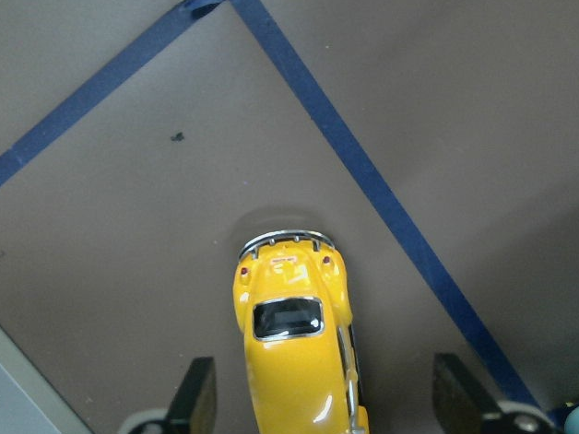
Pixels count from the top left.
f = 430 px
please estimate depth for the point at x=245, y=109
Use millimetres. Roughly is fine. 179 mm.
Point to the car, then give the depth in millimetres. x=294, y=355, 155 mm
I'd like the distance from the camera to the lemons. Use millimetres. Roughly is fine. I don't see the lemons anywhere in the frame.
Depth reading at the point at x=558, y=287? Use millimetres. Roughly is fine. 180 mm.
